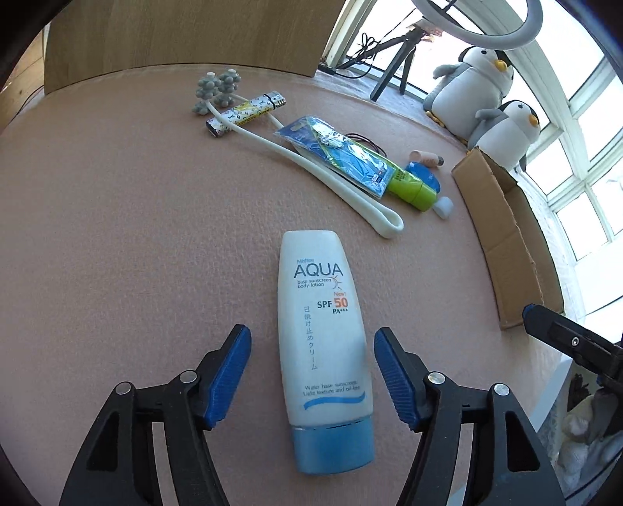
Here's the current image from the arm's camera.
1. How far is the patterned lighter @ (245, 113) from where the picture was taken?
approx. 0.186 m
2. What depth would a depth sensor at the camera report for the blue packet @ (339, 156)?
approx. 0.197 m
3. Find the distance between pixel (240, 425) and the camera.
approx. 0.106 m
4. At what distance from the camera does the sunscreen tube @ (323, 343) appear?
approx. 0.115 m
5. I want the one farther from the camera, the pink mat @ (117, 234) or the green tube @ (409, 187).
the green tube
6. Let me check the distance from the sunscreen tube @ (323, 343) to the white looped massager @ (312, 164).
approx. 0.145 m
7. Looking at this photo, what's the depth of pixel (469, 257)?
approx. 0.238 m
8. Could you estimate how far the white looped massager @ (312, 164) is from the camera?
approx. 0.190 m
